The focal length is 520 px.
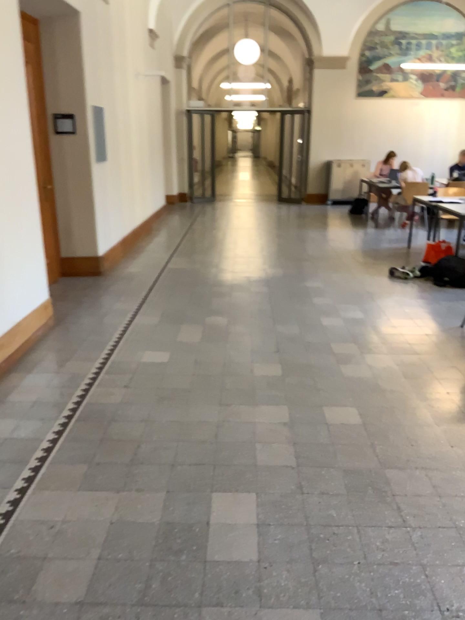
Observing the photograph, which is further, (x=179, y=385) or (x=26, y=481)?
(x=179, y=385)

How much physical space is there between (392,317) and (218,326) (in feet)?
5.08

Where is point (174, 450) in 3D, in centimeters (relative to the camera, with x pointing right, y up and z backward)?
(-29, -74, -262)

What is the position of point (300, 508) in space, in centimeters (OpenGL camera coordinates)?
(29, -87, -220)

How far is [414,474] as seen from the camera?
2.44 meters

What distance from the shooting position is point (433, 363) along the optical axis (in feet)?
12.0

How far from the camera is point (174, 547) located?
6.56 ft

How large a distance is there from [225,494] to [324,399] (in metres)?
1.06

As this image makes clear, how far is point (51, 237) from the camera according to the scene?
4.73 metres

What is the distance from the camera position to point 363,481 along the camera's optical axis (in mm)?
2383

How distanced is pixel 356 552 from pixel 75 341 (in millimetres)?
2692

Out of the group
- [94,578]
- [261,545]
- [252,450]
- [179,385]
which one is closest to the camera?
[94,578]

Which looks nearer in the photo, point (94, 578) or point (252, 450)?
point (94, 578)

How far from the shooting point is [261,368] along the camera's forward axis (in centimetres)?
356

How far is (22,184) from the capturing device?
3785mm

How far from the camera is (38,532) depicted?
2.06 m

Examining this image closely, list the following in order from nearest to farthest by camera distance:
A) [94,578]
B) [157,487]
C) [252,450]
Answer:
[94,578] → [157,487] → [252,450]

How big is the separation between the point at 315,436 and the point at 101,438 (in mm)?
1121

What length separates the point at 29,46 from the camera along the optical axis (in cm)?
428

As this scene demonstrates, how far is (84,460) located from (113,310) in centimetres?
228

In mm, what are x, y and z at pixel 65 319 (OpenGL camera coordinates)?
(-1417, -141, -4434)

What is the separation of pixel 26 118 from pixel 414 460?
3.44 meters
